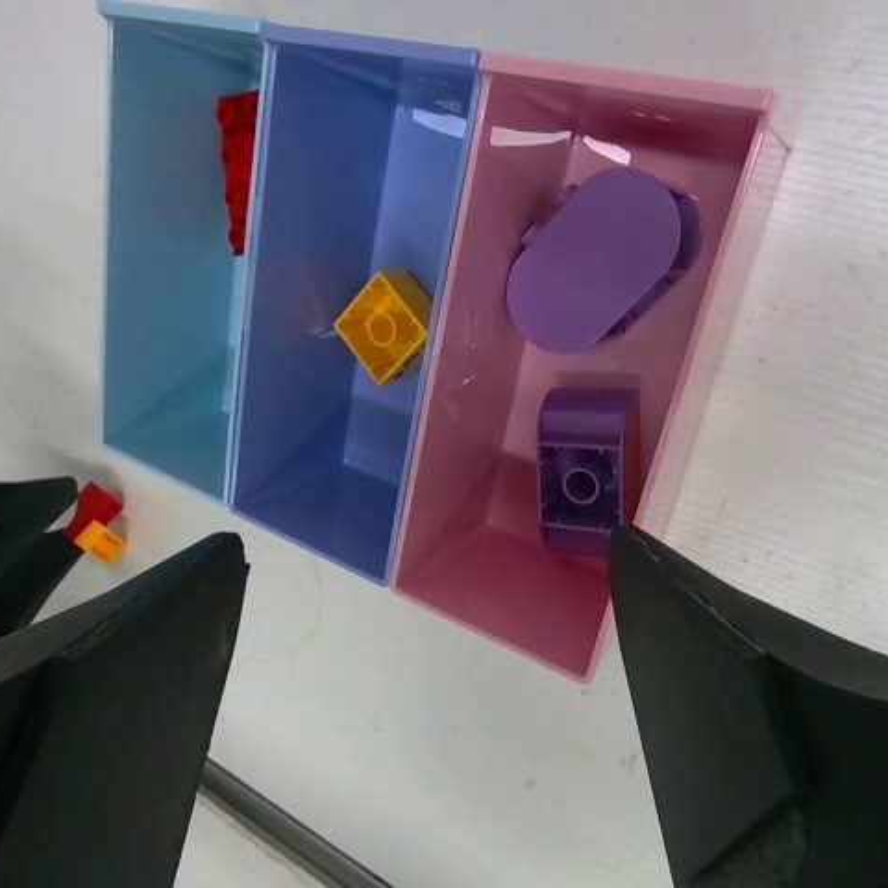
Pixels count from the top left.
- Which do the jaws come closer to, the periwinkle bin at (x=363, y=115) or the pink bin at (x=555, y=124)?
- The pink bin
- What's the horizontal offset of the purple lego at (x=585, y=424) from the tool tip in this view?
- 5.2 centimeters right
- how far ahead of the gripper tips is the yellow-orange lego at (x=383, y=322) along its axis
- About 13.6 centimeters
- Estimate depth: the purple lego at (x=585, y=424).
- About 25.2 centimeters
- Sideways adjustment for the yellow-orange lego at (x=383, y=322)?
- 2.0 centimeters left
